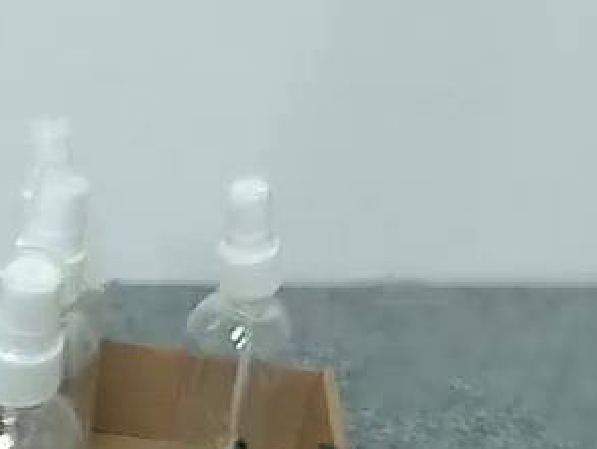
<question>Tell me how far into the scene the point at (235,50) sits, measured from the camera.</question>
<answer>546 mm</answer>
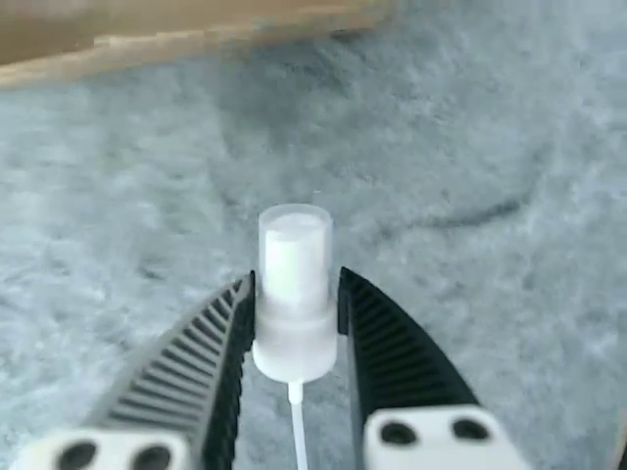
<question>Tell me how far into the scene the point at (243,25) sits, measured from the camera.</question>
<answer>173 mm</answer>
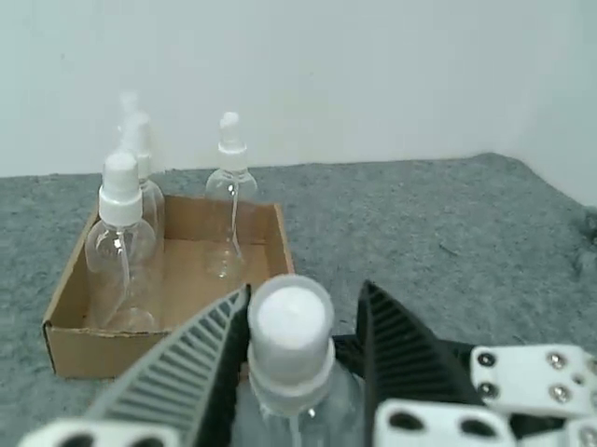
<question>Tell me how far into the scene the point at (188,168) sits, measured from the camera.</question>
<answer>566 mm</answer>
